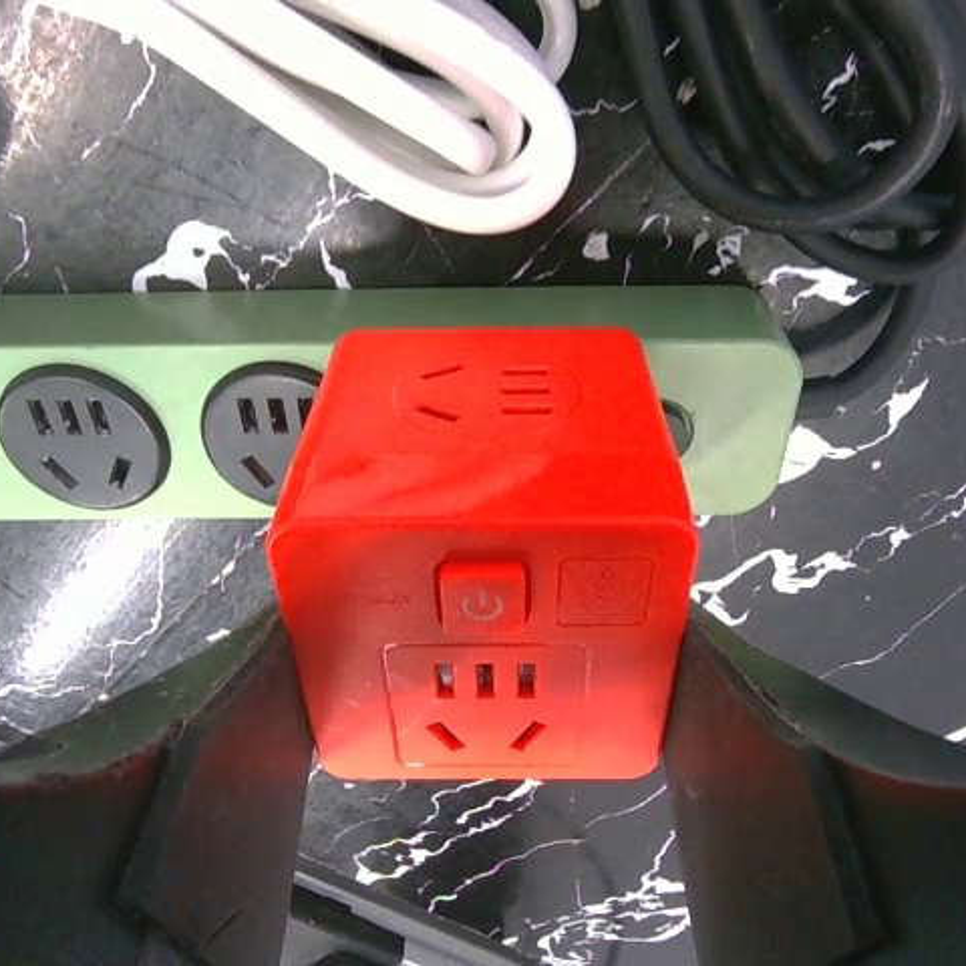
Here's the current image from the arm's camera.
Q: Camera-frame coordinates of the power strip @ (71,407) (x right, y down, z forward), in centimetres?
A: (-9.1, -1.8, 16.8)
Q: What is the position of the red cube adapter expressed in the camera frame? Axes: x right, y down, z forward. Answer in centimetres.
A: (-0.1, 0.7, 10.7)
